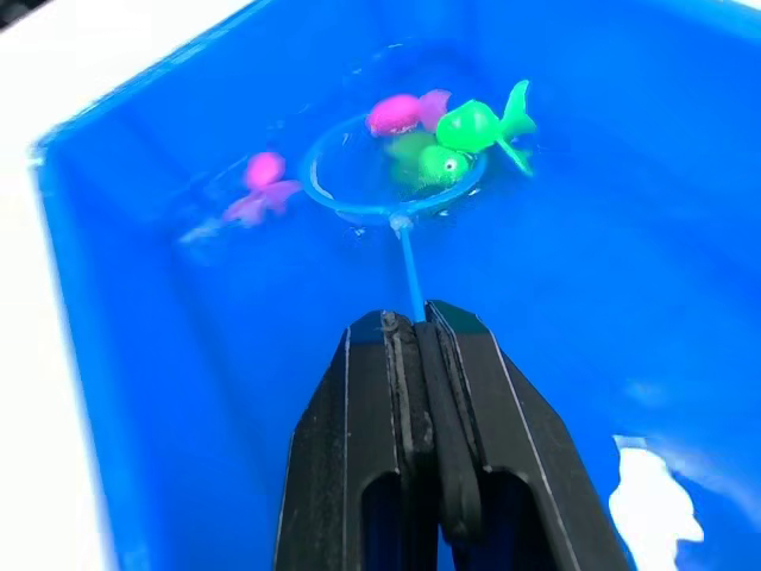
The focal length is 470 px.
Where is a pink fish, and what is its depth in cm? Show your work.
Location: (270, 193)
Endpoints: (250, 225), (282, 160)
Apparent span = √((282 - 250)² + (225 - 160)²) = 72 px
Actual span ≈ 3.5 cm
Distance from the camera = focal length × actual span / apparent span = 470 × 3.5 / 72 = 22.8 cm
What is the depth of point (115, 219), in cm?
18.9
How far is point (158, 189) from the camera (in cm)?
20.7
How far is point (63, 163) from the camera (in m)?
0.179
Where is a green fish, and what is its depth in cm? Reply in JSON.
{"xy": [471, 127], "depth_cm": 16.6}
